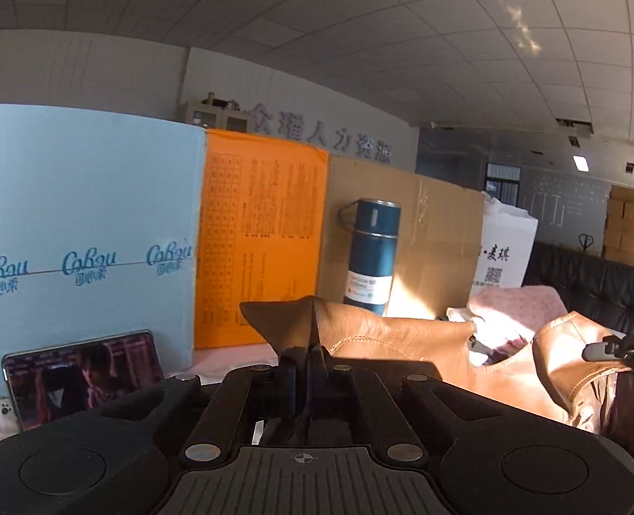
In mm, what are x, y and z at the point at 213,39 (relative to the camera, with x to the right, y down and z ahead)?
(-1140, -2476, 3231)

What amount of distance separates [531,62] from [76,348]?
3848mm

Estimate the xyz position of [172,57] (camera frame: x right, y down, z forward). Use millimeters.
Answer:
(-1652, -2355, 3285)

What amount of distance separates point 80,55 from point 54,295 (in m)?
3.953

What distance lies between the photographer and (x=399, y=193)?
23.19 inches

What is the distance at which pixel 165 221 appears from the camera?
32.6 cm

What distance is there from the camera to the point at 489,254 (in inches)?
32.50

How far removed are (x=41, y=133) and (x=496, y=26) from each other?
10.577 feet

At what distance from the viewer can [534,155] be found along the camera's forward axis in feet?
17.233

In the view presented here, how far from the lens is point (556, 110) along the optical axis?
3.435 meters

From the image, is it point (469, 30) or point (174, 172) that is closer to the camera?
point (174, 172)

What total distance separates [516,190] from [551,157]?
3.395 ft

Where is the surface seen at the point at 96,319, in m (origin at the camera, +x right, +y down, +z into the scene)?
(-0.209, 0.058, 0.276)

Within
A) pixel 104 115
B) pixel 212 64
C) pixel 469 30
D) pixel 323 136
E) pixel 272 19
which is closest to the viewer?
pixel 104 115

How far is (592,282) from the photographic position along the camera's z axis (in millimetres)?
1405

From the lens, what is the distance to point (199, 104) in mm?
3450

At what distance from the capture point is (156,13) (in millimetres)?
2454

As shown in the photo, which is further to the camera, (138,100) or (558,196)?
(558,196)

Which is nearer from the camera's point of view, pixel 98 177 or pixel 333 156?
pixel 98 177

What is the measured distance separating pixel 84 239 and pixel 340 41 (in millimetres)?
3706

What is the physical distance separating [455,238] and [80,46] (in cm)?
405.4

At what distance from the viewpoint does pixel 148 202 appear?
30.6 cm

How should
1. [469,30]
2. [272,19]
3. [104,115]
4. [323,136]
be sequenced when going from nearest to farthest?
[104,115]
[469,30]
[272,19]
[323,136]
